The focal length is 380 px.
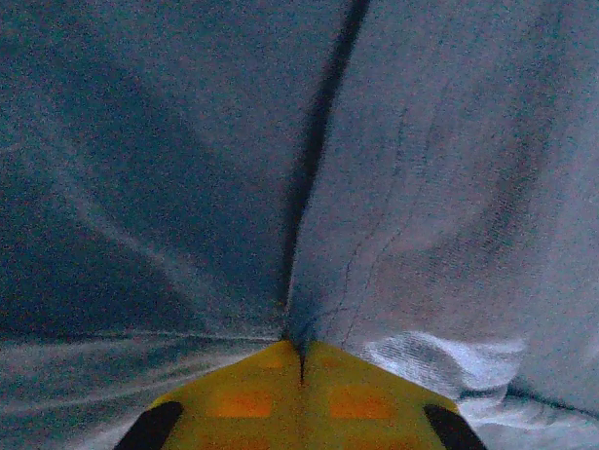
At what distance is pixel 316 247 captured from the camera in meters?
0.08

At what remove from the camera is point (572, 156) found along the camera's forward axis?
99mm

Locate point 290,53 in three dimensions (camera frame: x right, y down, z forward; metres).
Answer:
(-0.001, -0.026, 0.058)

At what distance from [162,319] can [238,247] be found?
22 millimetres

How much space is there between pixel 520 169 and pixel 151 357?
0.325 ft

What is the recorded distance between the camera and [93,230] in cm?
6.1

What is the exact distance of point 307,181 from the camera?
0.07 meters

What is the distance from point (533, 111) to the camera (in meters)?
0.09

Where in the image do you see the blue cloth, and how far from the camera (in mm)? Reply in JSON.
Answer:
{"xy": [424, 186], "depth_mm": 87}

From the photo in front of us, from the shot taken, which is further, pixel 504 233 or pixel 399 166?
pixel 504 233

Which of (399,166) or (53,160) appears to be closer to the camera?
(53,160)

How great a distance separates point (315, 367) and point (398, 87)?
0.187ft

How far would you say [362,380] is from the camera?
71 millimetres

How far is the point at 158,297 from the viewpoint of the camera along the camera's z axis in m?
0.07

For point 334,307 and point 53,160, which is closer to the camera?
point 53,160

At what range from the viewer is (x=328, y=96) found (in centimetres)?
6.5

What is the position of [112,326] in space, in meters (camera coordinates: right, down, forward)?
(-0.037, 0.020, 0.074)

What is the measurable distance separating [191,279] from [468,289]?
0.08 m
